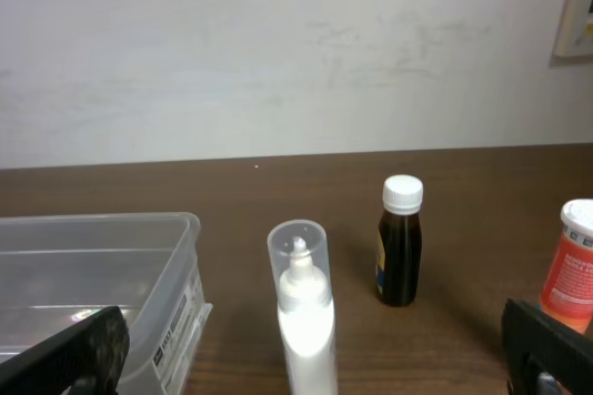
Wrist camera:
Before I do anything, I need to know how wide the white cap at pixel <403, 191> is. (Unit: centimeters)

~2.9 centimeters

What is the distance between the white cap at pixel <403, 191> and the white spray bottle at pixel <317, 374>, measured point to point, in centimeters?

~14.5 centimeters

